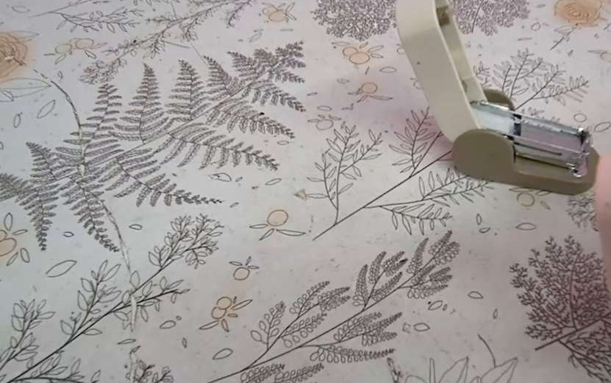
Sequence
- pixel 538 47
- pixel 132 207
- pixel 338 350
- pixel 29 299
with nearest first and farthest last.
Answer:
pixel 338 350 < pixel 29 299 < pixel 132 207 < pixel 538 47

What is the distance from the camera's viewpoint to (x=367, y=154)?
0.229m

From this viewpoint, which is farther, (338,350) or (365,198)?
(365,198)

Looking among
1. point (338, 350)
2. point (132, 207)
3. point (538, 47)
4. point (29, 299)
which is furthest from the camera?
point (538, 47)

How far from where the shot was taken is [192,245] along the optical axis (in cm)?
20.6

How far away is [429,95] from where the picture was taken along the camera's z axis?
7.64 inches

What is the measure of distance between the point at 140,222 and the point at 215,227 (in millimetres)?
31

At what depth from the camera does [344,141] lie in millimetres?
235

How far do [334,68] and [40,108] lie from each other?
0.474ft

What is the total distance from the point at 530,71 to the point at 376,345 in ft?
0.564

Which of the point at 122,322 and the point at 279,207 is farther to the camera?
the point at 279,207

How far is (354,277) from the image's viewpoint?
0.623 ft

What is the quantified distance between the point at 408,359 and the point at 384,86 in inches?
5.51

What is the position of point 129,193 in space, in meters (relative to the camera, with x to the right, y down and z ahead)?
(-0.073, 0.002, 0.227)

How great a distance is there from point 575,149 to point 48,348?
0.215m

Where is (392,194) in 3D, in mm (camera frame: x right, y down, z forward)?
(39, 2, 213)

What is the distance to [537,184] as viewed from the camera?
8.10 inches

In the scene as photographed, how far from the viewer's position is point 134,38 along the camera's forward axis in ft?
0.973

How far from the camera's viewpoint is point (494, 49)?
27.0 cm

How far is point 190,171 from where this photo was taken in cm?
23.1

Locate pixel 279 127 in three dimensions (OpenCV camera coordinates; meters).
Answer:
(-0.010, -0.028, 0.244)

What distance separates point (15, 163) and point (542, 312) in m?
0.233
